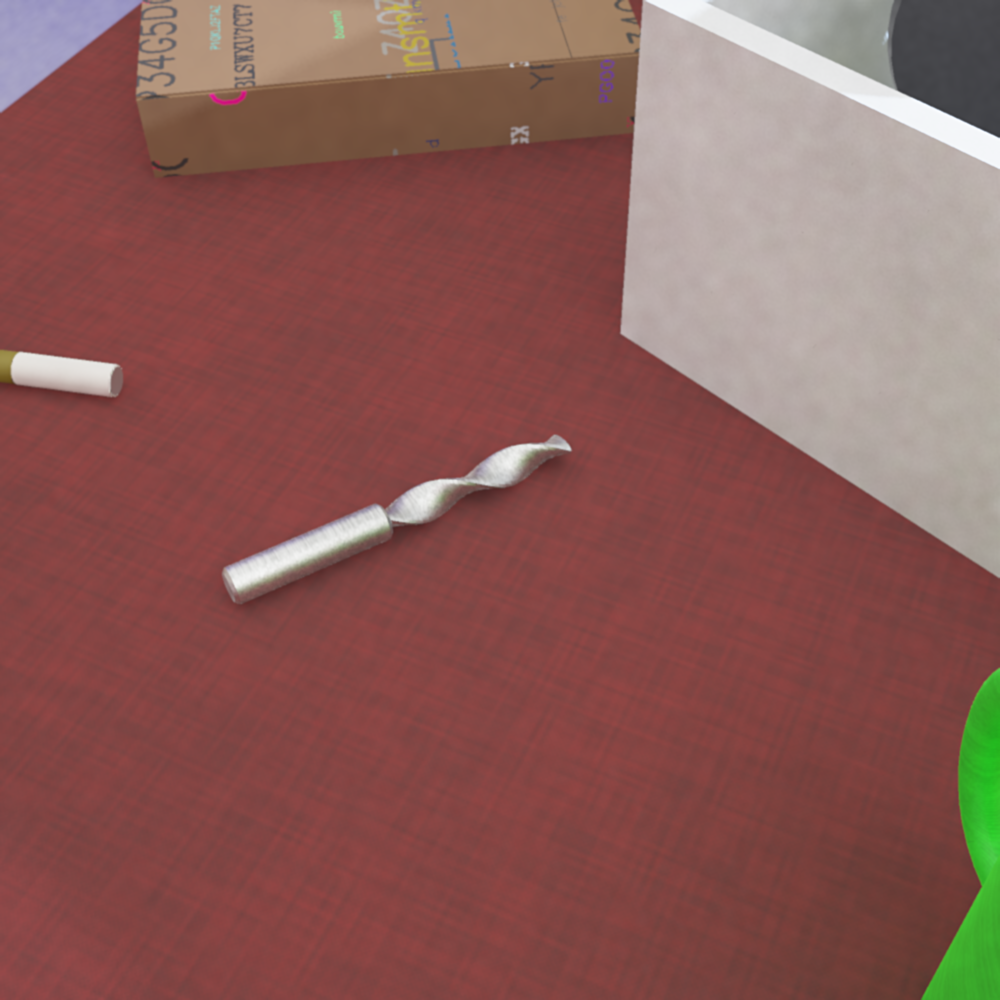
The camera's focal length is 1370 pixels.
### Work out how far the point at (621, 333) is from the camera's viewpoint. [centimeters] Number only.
46.1

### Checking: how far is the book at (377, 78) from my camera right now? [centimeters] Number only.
50.9

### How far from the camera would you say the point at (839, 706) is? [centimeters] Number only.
36.1

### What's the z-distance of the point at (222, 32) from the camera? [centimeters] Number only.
53.1

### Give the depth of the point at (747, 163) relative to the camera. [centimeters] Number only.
37.6

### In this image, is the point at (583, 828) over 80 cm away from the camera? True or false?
False

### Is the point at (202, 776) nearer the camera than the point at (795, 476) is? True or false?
True

